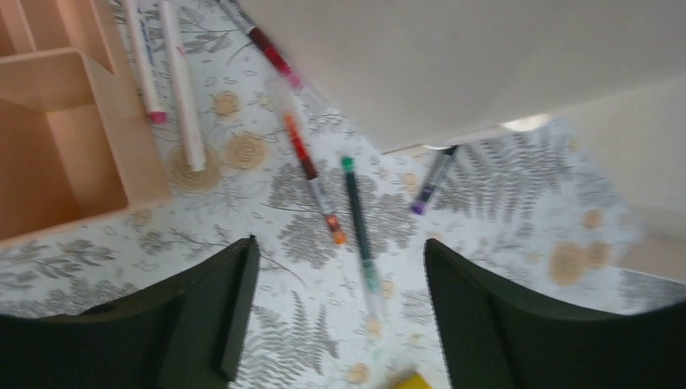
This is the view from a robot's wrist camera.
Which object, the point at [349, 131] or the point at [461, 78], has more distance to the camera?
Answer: The point at [349, 131] is more distant.
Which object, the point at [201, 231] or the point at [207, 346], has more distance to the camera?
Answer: The point at [201, 231] is more distant.
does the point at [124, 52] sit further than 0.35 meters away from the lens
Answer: No.
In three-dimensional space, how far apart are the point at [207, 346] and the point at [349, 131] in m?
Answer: Just about 0.225 meters.
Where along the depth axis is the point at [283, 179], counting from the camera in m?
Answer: Depth: 0.281 meters.
